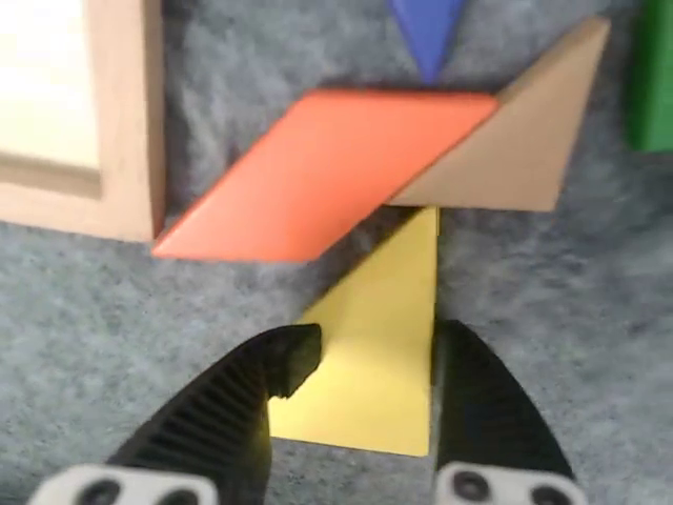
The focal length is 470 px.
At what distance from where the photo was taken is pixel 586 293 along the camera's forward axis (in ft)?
0.359

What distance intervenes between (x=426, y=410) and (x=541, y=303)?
4.1cm

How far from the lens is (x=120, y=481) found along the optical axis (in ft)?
0.237

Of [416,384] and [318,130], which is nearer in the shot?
[318,130]

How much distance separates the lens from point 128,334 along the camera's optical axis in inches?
4.81

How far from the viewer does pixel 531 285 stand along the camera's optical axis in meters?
0.109

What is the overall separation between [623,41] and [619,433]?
10.9 centimetres

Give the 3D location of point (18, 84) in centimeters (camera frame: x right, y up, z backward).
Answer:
(-6.2, 3.2, -8.9)

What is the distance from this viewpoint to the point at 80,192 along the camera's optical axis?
0.318ft

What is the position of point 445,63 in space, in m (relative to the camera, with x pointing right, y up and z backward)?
(0.018, 0.034, -0.086)

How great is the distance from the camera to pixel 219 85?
0.288ft

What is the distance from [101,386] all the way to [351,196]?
3.79 inches

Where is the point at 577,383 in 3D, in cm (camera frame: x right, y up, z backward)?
(6.1, -3.5, -12.6)

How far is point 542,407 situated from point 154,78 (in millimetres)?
126

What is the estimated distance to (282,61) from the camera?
0.085m

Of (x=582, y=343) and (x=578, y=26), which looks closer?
(x=578, y=26)

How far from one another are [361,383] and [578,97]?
8.2cm

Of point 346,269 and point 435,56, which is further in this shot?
point 346,269

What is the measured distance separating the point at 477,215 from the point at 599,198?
0.024 m

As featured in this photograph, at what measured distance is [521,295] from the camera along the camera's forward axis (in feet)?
0.363

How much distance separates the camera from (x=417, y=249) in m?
0.104
